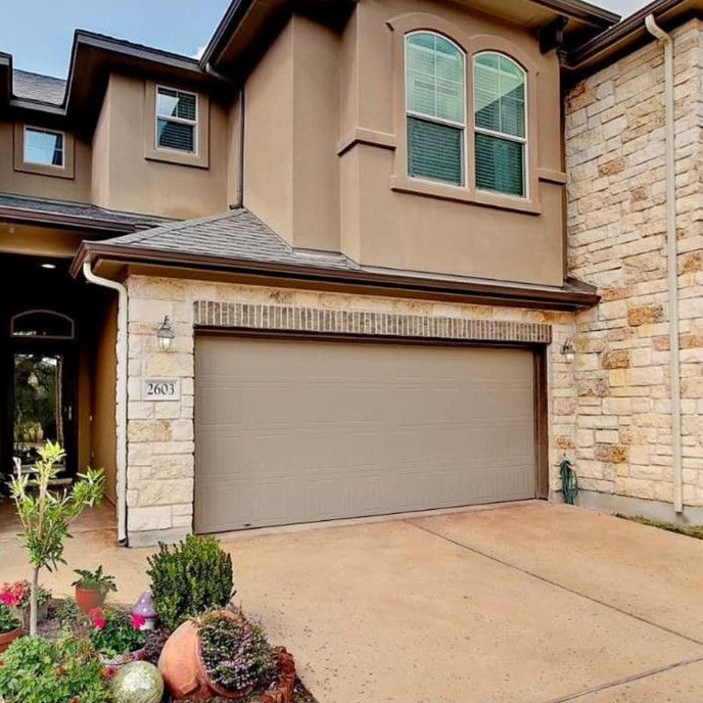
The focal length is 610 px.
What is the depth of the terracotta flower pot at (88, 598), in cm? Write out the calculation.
Edge pixels: (74, 597), (106, 597)
Real size: about 20.9 cm
Size in pixels = 106 - 74 = 32 px
Distance = focal length * real size / size in pixels = 610 * 20.9 / 32 = 398.4 cm
